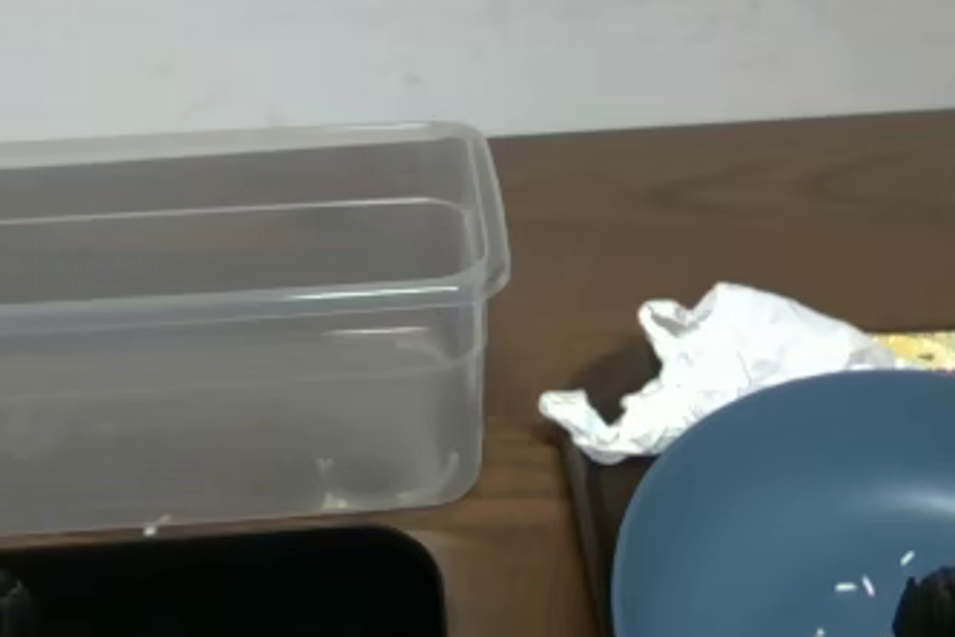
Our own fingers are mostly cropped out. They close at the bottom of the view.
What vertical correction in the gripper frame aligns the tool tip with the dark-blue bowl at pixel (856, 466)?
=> Down by 117 mm.
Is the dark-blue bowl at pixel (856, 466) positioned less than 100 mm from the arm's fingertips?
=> No.
